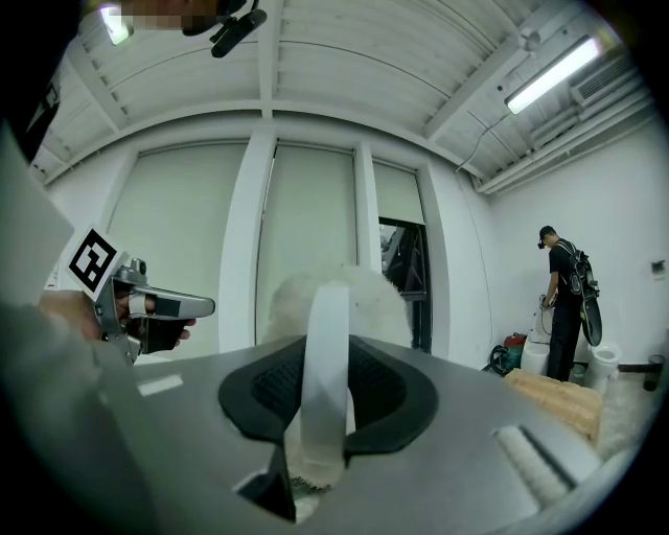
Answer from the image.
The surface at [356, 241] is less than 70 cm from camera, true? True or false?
false
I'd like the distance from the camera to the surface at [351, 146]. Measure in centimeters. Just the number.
144.4
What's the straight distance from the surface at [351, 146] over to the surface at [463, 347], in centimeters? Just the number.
245.1
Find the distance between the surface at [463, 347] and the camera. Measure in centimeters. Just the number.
128.2
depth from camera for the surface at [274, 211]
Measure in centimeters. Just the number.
120.9
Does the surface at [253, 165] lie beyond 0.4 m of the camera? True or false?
true
